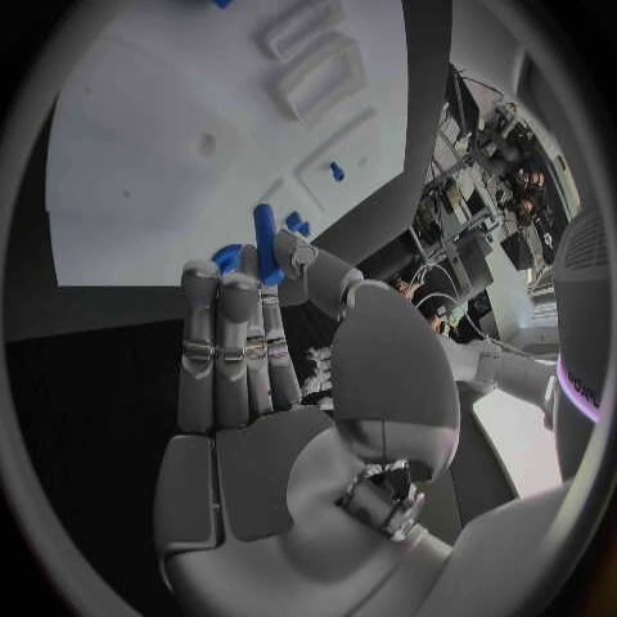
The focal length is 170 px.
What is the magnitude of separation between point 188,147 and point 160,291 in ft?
0.69

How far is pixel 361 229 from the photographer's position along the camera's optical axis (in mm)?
419

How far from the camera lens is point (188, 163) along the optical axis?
10.6cm

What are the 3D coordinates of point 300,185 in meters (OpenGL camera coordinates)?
(-0.005, 0.124, -0.199)

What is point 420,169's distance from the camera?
0.26 m

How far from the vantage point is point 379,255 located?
4.329 feet

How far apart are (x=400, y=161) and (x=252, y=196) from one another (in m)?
0.24

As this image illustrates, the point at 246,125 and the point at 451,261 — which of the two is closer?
the point at 246,125

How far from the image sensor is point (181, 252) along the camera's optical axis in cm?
18.7

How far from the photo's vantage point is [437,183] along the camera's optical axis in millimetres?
864

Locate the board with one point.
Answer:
(143, 154)

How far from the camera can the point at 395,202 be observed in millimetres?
353

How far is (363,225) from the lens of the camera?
0.40 metres

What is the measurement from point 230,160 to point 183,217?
7.3 cm

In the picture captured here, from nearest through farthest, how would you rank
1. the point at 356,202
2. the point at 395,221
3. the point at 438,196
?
the point at 356,202
the point at 395,221
the point at 438,196

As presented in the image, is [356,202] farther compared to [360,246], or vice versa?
[360,246]

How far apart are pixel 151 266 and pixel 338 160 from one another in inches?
10.31

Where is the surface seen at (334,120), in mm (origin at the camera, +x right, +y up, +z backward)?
(31, 151, -133)
